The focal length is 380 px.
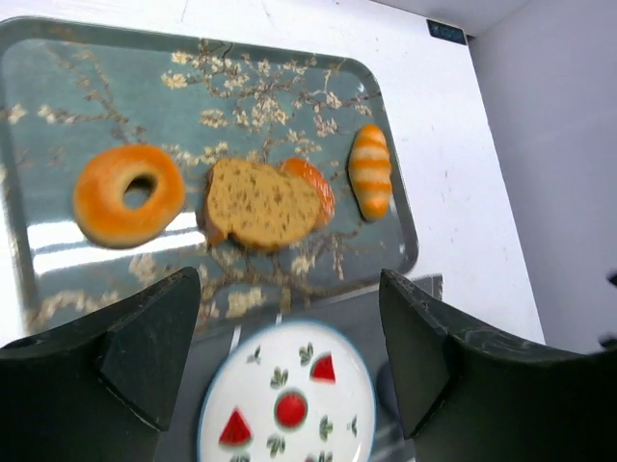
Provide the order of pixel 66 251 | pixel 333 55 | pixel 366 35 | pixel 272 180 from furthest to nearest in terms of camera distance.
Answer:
pixel 366 35 > pixel 333 55 > pixel 272 180 > pixel 66 251

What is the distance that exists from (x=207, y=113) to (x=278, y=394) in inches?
12.10

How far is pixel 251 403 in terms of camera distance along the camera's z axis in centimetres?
37.3

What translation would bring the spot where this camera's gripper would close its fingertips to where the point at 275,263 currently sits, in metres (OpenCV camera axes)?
(-0.023, 0.015, 0.270)

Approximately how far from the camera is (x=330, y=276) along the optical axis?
455 millimetres

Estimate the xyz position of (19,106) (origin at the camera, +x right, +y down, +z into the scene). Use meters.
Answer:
(-0.240, -0.110, 0.319)

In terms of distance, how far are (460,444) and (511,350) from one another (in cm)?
2.3

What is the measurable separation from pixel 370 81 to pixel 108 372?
0.544m

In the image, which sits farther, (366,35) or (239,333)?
(366,35)

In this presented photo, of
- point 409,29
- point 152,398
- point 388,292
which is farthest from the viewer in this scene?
point 409,29

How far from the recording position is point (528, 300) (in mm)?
674

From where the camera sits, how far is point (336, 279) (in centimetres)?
46.0

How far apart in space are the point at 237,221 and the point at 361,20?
1.332ft

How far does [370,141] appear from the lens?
49.1 cm

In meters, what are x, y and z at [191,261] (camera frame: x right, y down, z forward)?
(-0.108, 0.026, 0.372)

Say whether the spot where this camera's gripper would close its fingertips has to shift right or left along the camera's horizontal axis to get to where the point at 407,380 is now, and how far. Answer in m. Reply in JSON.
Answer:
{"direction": "right", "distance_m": 0.036}

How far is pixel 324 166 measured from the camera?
1.575 feet

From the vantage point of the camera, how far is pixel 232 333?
37.8 centimetres

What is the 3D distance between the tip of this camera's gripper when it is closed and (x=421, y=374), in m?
0.068

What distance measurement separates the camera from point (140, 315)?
97 millimetres

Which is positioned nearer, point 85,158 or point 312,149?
point 85,158

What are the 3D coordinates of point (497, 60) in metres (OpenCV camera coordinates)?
(0.393, -0.349, 0.748)

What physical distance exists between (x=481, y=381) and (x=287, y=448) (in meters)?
0.380

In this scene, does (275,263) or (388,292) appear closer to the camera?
(388,292)

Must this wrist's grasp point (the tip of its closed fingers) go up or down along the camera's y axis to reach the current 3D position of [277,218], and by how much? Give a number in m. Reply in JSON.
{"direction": "up", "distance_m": 0.033}

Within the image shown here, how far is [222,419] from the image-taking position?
1.165 ft

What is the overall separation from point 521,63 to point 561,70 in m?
0.076
